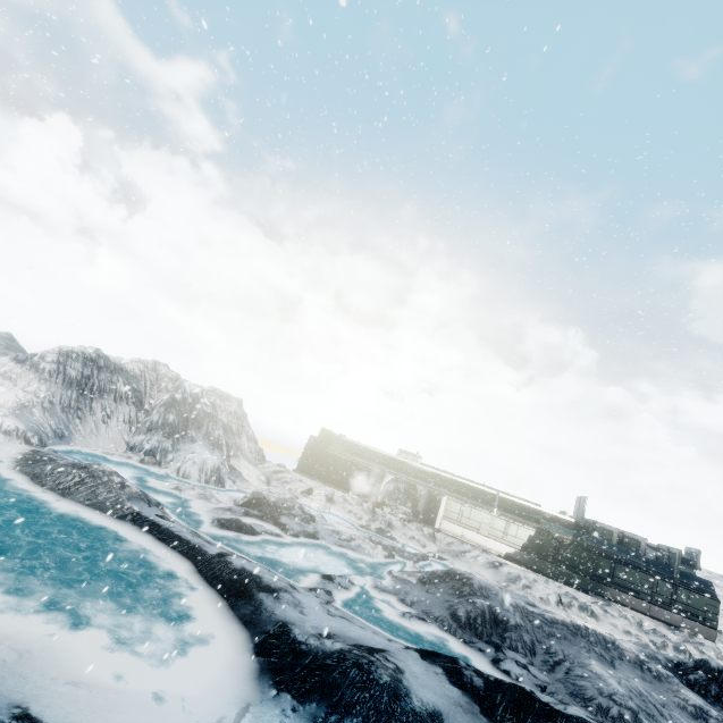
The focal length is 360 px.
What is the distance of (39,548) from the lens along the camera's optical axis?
932 centimetres

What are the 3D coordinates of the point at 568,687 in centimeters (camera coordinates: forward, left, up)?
(1094, -627, -994)

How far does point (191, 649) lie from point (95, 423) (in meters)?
18.9

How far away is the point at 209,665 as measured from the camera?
23.6 ft

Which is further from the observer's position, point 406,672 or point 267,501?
point 267,501

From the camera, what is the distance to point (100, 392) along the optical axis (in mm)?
22955

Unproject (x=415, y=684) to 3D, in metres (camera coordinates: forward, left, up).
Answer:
(7.78, -1.18, -7.01)

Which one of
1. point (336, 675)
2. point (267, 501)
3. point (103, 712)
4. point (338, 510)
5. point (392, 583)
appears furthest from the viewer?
point (338, 510)

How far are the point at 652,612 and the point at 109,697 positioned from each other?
3230 cm

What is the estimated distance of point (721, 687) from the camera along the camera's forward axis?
14.2 m

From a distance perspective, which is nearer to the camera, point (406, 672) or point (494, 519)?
point (406, 672)

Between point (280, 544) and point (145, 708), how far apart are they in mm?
10736

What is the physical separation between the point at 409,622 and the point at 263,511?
908cm

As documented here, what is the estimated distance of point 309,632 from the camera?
8.67 metres

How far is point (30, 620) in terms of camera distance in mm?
6783

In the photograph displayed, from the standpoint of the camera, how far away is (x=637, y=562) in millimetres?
25227

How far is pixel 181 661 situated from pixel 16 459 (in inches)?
481

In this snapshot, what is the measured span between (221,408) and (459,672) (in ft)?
91.1

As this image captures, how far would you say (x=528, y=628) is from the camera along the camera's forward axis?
44.0 ft

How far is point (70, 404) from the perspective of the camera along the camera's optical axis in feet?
67.8

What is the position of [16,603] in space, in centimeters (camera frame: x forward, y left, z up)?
(711, 677, -479)

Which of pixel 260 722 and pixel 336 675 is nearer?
pixel 260 722

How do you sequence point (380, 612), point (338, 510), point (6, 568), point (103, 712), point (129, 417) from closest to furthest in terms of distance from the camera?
point (103, 712) < point (6, 568) < point (380, 612) < point (129, 417) < point (338, 510)
